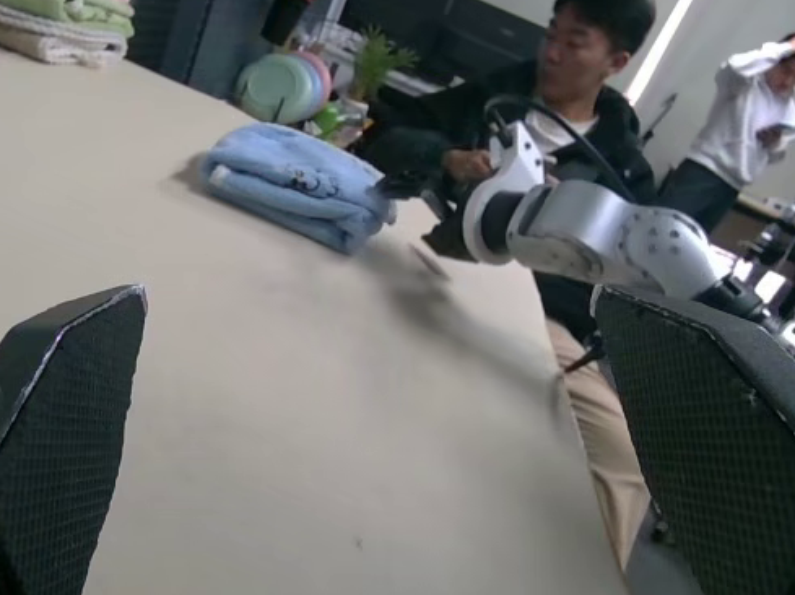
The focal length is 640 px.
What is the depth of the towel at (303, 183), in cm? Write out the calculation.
Physical span ≈ 15.6 cm
Opposite edges: (215, 145), (390, 222)
Apparent span = √((390 − 215)² + (222 − 145)²) = 191 px
Depth = focal length × physical span / apparent span = 640 × 15.6 / 191 = 52.3 cm
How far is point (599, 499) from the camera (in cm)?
33.9
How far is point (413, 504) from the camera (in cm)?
26.4
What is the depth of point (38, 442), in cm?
6.6
